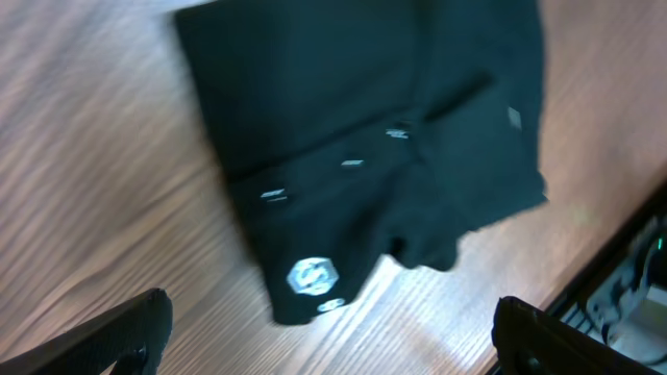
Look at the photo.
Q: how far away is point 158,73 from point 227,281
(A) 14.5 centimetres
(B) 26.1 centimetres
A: (A) 14.5 centimetres
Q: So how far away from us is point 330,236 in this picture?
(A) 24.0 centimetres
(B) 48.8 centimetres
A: (A) 24.0 centimetres
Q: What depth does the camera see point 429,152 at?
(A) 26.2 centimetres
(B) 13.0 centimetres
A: (A) 26.2 centimetres
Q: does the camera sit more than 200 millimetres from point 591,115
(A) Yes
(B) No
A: (A) Yes
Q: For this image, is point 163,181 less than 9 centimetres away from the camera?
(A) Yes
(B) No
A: (B) No
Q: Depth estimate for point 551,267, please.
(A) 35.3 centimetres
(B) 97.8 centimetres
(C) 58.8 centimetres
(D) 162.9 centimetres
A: (A) 35.3 centimetres
